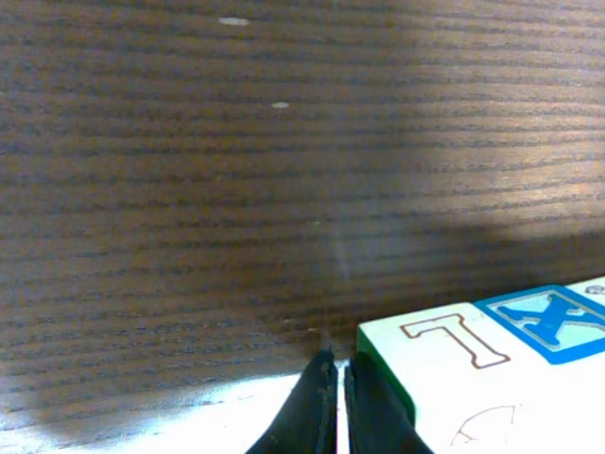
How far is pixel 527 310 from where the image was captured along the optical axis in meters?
0.097

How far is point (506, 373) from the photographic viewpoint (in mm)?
77

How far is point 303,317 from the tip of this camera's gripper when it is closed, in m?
0.015

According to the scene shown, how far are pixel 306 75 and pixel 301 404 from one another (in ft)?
0.208

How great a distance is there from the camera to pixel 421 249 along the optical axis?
10.0 centimetres

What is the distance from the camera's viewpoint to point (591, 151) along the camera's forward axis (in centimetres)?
10.4

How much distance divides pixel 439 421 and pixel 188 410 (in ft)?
0.184

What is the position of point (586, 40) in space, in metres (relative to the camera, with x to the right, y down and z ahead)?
(0.073, -0.048, 0.097)

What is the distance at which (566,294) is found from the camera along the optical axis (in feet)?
0.337

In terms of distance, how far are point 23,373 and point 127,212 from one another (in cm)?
3.9

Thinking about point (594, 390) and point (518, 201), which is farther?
point (518, 201)

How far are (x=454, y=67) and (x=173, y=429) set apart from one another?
105 millimetres

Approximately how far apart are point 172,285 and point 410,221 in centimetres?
5.6

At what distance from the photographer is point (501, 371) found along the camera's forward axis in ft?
0.255

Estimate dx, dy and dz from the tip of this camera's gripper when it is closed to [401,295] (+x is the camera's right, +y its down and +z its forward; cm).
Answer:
(1.6, -1.7, 0.6)

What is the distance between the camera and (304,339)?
9.8cm

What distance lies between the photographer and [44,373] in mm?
88

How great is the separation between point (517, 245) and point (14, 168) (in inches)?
4.50

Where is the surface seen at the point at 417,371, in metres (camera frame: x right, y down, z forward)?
(0.023, 0.029, 0.081)

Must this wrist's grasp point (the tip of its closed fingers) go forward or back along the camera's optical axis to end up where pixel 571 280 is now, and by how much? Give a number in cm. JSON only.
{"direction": "forward", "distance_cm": 1.8}

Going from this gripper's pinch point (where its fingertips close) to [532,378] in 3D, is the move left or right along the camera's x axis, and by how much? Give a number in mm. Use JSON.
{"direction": "right", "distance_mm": 37}

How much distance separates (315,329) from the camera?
9.8 cm

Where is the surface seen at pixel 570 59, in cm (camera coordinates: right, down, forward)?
(6.8, -4.3, 9.7)
